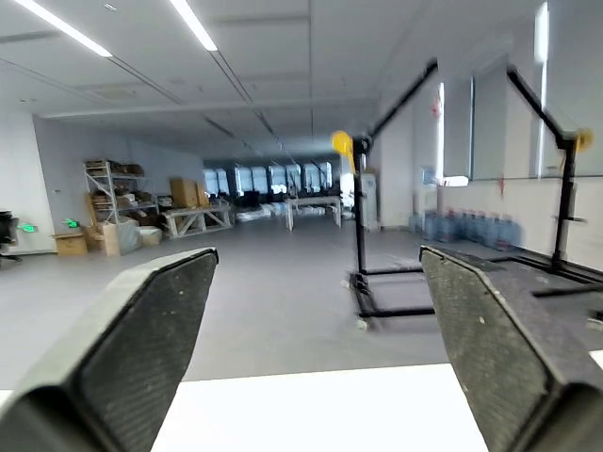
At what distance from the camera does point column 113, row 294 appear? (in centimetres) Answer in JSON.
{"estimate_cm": 6.2}
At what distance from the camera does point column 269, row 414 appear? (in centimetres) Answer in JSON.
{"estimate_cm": 36.7}
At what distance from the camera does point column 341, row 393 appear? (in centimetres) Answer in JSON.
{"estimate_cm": 39.5}
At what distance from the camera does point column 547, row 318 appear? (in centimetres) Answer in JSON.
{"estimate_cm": 5.6}
